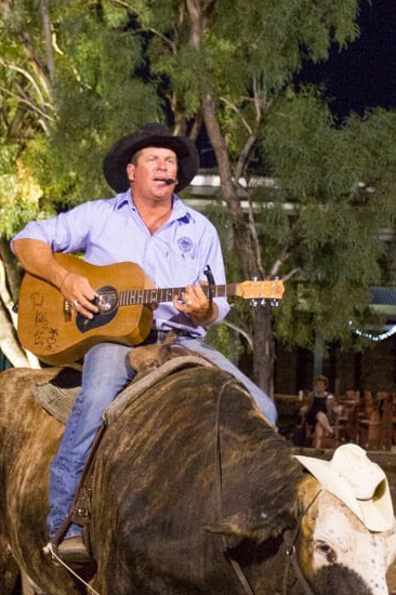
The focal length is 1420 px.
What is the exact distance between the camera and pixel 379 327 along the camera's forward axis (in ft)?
82.4

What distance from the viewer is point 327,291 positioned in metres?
20.8

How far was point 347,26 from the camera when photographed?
20525mm

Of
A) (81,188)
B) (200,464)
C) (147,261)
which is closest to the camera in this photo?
(200,464)

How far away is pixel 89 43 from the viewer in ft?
68.3

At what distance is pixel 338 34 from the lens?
20741 millimetres

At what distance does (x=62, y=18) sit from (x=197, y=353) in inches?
651

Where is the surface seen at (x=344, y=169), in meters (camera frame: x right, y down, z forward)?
(2.00, -1.75, 19.46)

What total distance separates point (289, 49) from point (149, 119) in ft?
10.3

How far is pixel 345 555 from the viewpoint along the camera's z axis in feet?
13.0

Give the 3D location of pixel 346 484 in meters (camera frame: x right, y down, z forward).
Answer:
(0.42, 0.52, 4.00)

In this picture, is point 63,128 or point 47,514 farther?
point 63,128

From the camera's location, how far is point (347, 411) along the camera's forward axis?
23.2 meters

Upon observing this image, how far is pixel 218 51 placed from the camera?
2145 cm

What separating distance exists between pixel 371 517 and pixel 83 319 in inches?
68.5

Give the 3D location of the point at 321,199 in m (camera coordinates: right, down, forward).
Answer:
(1.74, -1.38, 20.09)

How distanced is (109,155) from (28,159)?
15897 mm

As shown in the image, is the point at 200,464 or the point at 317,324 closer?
the point at 200,464

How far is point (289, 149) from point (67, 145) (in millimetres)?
3052

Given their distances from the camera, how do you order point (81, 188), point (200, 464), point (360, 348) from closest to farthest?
point (200, 464) < point (81, 188) < point (360, 348)

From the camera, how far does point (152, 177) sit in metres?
5.40

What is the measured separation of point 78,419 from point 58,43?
16782mm

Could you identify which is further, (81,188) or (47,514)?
(81,188)
